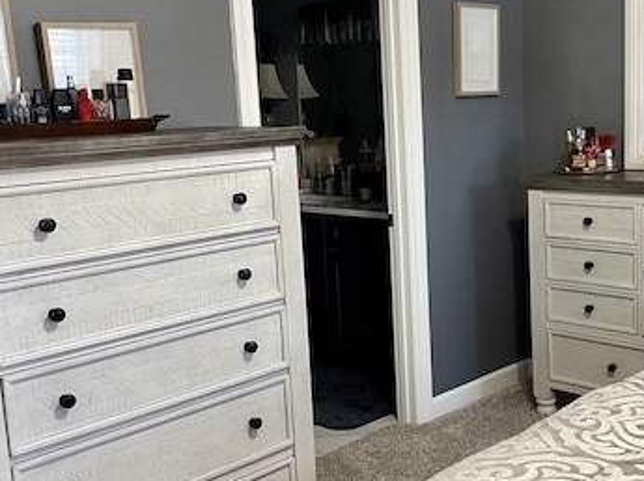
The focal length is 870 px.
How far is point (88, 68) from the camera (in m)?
2.570
